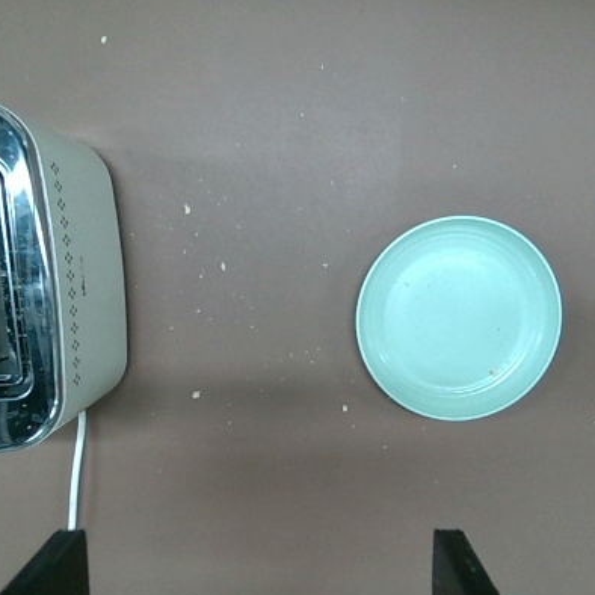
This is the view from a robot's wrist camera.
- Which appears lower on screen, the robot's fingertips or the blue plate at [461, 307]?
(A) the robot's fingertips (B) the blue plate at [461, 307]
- A
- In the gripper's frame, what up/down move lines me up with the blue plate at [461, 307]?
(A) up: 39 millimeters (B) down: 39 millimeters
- A
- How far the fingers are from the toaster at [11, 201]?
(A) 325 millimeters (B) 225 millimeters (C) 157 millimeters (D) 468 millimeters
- A
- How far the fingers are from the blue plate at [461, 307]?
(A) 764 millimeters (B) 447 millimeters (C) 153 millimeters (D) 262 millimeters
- B
